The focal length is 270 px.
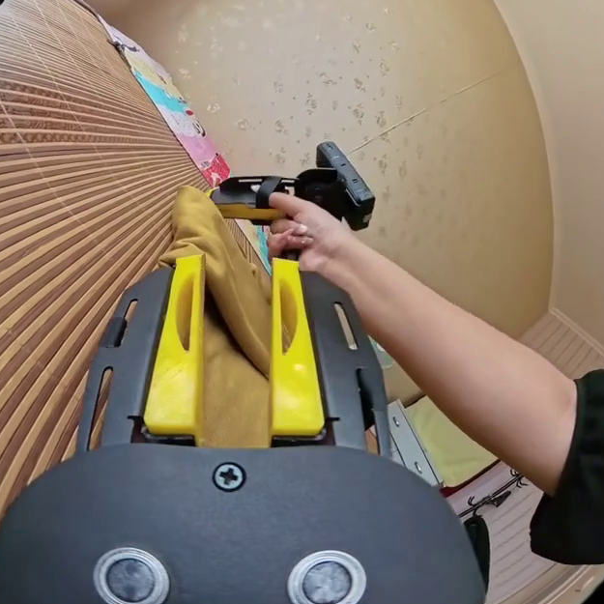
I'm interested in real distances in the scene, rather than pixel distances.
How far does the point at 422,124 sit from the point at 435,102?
199 millimetres

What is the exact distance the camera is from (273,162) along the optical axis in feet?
5.18

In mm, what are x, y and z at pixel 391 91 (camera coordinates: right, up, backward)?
(661, 1314, -1412)

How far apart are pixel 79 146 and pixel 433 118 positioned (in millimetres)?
2037

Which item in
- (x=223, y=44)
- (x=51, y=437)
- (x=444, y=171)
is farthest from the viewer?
(x=444, y=171)

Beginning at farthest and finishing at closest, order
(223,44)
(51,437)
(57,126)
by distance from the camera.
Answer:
1. (223,44)
2. (57,126)
3. (51,437)

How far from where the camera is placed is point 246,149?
1.52 metres

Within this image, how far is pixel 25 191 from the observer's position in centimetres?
14.4

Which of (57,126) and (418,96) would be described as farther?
(418,96)

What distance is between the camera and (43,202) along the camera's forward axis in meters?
0.17

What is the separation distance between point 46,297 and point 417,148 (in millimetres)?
2035

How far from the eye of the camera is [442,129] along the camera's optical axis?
1.55 metres

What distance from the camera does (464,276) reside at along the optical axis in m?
2.13

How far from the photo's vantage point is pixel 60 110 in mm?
207

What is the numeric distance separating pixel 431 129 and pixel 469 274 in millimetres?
1197

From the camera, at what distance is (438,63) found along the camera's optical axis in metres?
1.33

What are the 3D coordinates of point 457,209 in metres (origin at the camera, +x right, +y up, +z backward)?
(1.198, 0.640, -1.836)

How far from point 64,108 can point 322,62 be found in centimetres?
169.8

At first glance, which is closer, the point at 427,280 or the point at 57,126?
the point at 57,126

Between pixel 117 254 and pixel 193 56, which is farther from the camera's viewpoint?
pixel 193 56

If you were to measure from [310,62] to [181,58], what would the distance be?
84.7 centimetres

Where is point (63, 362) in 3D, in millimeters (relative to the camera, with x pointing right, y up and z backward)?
(-167, -51, -145)

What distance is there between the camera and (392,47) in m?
1.27
